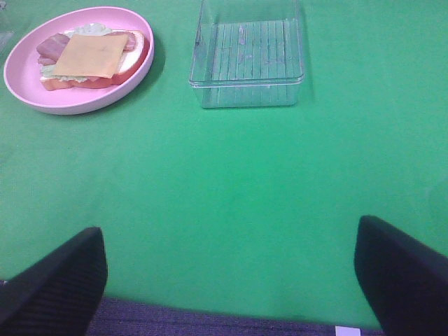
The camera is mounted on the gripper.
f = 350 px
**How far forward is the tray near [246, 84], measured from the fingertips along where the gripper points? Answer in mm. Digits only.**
303

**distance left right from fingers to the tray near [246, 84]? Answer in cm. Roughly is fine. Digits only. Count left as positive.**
-3

